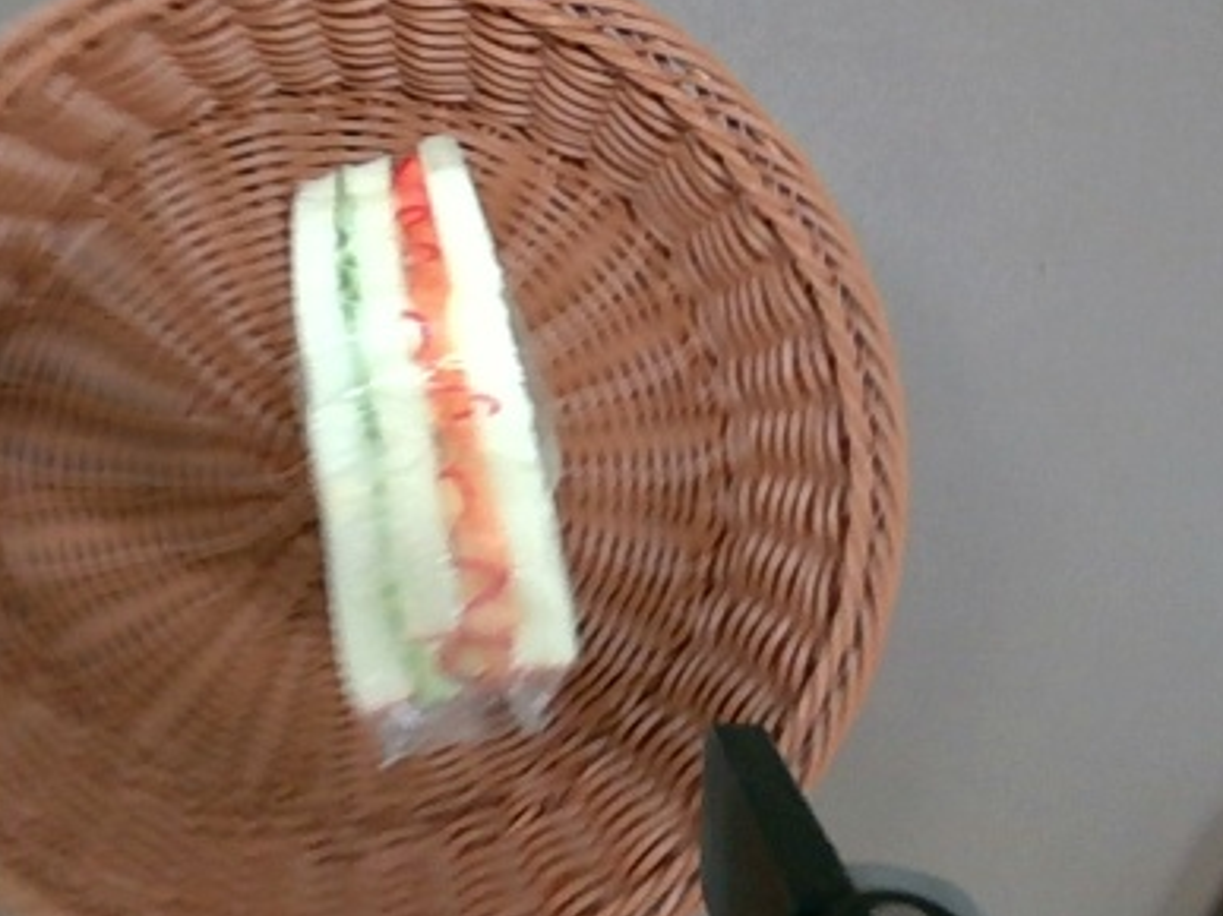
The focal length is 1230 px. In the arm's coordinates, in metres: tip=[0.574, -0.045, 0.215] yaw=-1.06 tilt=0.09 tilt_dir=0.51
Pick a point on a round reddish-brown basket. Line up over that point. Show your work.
Round reddish-brown basket: pixel (48, 506)
Going straight down, the gripper lands at: (380, 574)
Error right in the image: about -0.102 m
Error up in the image: about -0.007 m (as if seen from straight overhead; perspective puts the point's pixel above the landing spot)
Image right, in the arm's axes = (cos(yaw), sin(yaw)) = (cos(-1.06), sin(-1.06)) = (0.489, -0.872)
Image up, in the arm's axes = (-sin(yaw), cos(yaw)) = (0.872, 0.489)
Move = error right * image right + error up * image up = -0.102 * (0.489, -0.872) + (-0.007) * (0.872, 0.489) = (-0.056, 0.086) m
Goal = tip + move = (0.574, -0.045) + (-0.056, 0.086) = (0.518, 0.041) m
Distance to move = sqrt((-0.056)^2 + 0.086^2) = 0.103 m
Already lined up (within 0.02 m)? 0.103 >= 0.02, so no
